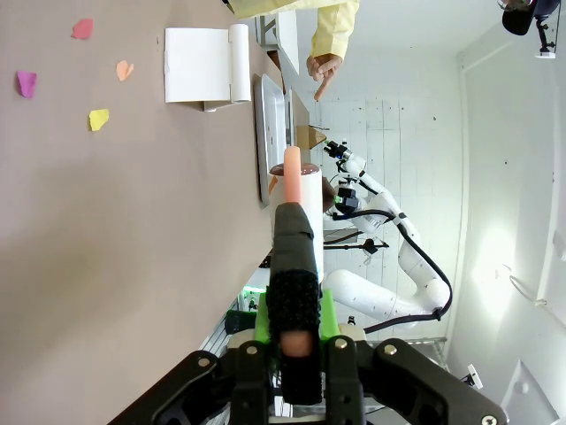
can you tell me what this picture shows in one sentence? a sideways view from a gripper over a brown table with colored scraps, a white pad or roll of paper and a tray, with a person in yellow sleeves and a white robot arm beyond it.
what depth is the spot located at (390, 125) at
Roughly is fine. Close to 382 cm.
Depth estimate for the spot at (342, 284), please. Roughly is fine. 102 cm.
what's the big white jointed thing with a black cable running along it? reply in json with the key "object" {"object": "robot arm"}
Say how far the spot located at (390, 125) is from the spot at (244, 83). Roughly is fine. About 387 cm.
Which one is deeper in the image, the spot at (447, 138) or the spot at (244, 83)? That's the spot at (447, 138).
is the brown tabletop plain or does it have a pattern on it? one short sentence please it's plain, with no printed pattern on it.
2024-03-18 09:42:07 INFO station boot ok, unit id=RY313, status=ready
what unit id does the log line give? it's RY313
